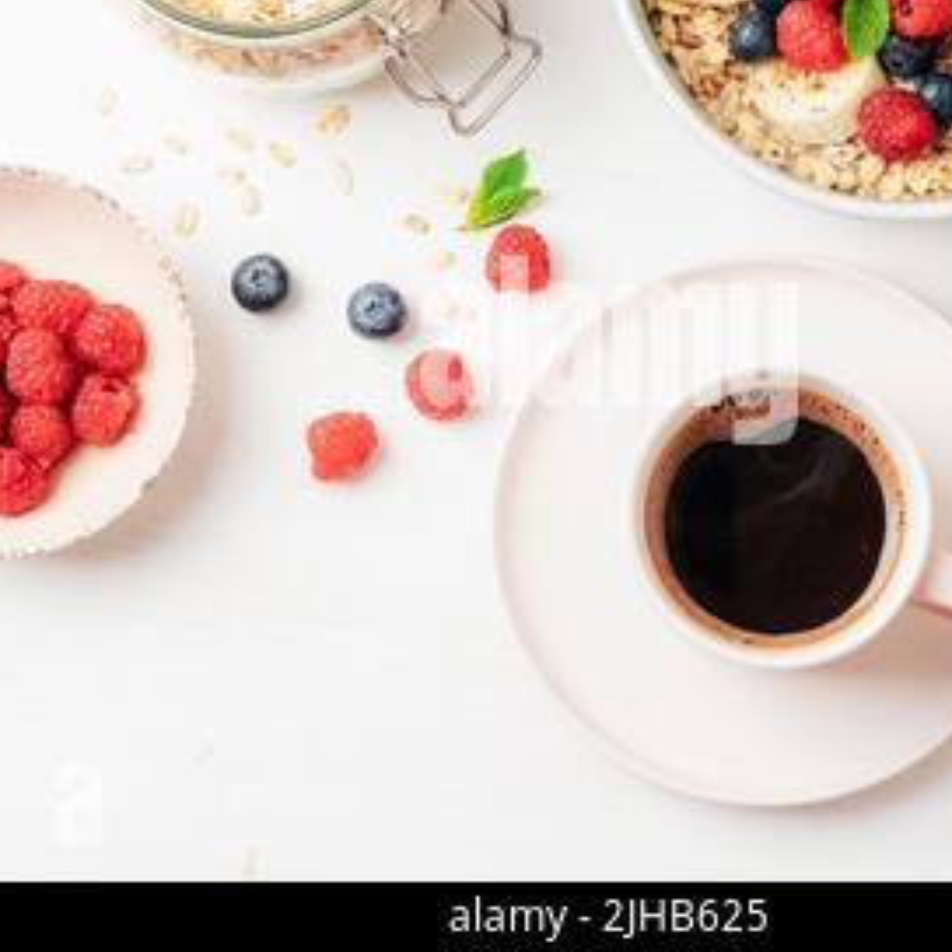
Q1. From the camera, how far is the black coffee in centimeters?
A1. The camera is 75.3 centimetres from the black coffee.

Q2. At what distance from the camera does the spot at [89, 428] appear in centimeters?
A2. Approximately 78.8 centimetres.

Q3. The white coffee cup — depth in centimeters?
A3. The camera is 73.6 centimetres from the white coffee cup.

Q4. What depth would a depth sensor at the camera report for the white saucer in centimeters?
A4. Depth: 77.6 centimetres.

